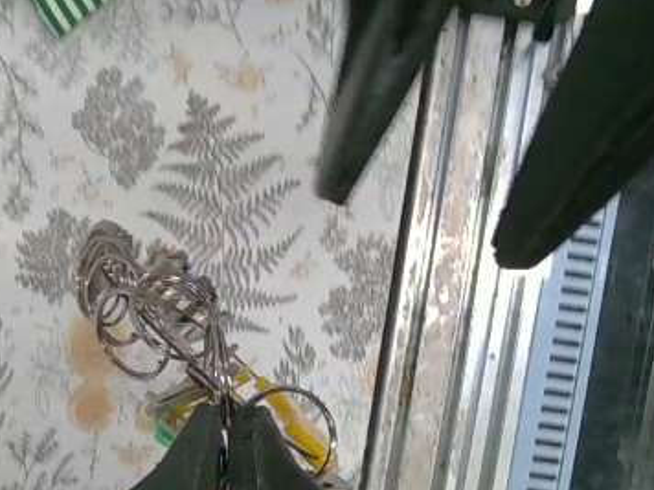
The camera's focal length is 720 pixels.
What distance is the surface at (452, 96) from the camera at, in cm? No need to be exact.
48
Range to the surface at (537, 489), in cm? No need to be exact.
47
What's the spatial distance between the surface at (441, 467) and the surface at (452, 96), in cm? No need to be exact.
24
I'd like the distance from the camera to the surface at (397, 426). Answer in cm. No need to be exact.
46
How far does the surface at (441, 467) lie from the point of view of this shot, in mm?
461
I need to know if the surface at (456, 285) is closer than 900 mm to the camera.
yes
